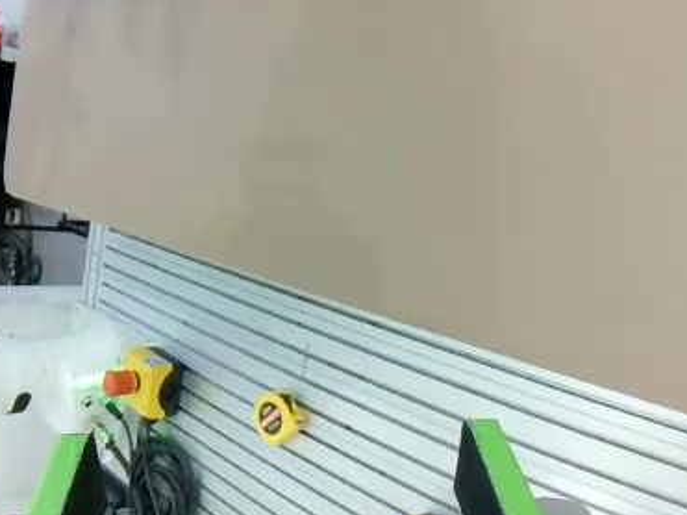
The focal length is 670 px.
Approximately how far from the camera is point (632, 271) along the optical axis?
39.8 cm

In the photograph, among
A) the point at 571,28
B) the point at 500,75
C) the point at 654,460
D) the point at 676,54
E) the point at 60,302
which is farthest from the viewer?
the point at 60,302

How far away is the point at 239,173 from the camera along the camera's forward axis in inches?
24.81

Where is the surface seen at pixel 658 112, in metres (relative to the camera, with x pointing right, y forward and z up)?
(0.199, 0.385, 0.089)

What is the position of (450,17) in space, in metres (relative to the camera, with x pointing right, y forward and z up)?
(0.083, 0.481, 0.178)

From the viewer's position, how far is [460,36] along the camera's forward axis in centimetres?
47.6

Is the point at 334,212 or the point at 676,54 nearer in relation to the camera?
the point at 676,54

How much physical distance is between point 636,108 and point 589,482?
32.3 cm

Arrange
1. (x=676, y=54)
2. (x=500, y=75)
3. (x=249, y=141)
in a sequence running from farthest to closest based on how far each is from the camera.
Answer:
(x=249, y=141)
(x=500, y=75)
(x=676, y=54)

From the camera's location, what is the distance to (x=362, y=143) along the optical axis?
0.54 metres

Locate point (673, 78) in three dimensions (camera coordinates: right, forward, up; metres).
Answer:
(0.208, 0.378, 0.109)

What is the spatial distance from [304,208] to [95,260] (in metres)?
0.61

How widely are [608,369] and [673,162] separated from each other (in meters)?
0.14

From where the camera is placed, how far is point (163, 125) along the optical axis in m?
0.71

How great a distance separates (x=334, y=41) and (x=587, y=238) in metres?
0.27

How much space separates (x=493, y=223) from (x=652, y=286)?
0.12 m

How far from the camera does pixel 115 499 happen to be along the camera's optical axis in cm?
97.3

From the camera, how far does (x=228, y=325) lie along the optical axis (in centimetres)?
84.8

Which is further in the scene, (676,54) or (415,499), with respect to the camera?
(415,499)

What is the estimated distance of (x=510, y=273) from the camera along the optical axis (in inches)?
17.88

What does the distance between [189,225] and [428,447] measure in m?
0.33

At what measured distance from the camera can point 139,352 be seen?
91.1 centimetres

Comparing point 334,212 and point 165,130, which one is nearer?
point 334,212
